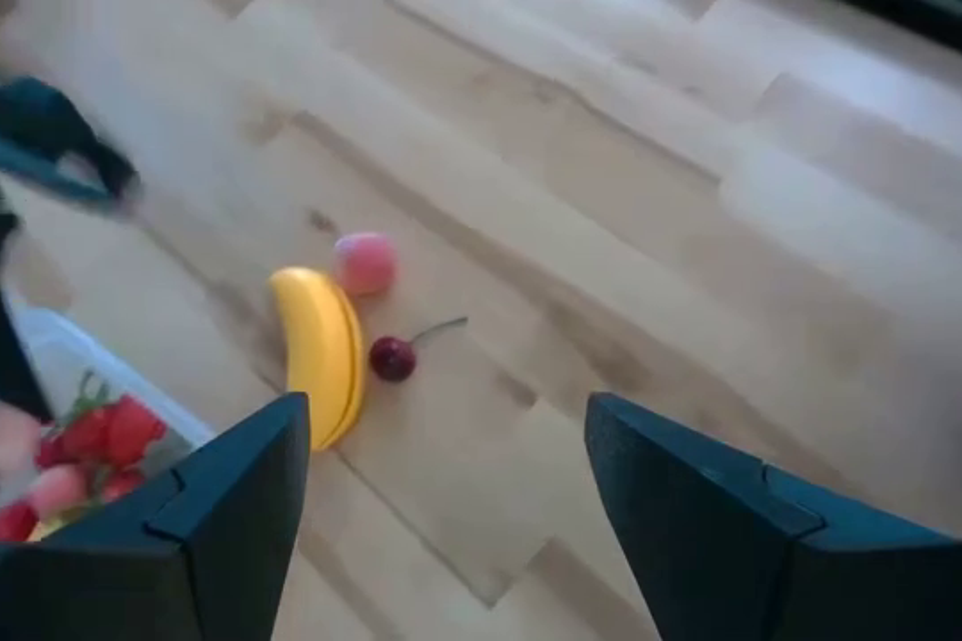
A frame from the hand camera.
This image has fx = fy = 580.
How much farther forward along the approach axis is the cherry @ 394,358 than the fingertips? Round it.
Approximately 0.16 metres
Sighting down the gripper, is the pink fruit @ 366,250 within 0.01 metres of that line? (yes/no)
No
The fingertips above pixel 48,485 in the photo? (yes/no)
Yes
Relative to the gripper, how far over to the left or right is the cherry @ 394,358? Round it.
Left 0.02 metres
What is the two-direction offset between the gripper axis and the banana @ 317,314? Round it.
Left 0.05 metres, then down 0.04 metres
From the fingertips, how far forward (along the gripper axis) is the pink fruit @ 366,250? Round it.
Approximately 0.19 metres
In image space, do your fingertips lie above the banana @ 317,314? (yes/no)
No
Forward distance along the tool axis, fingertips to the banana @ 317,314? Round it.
Approximately 0.17 metres
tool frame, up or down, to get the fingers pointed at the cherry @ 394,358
Down
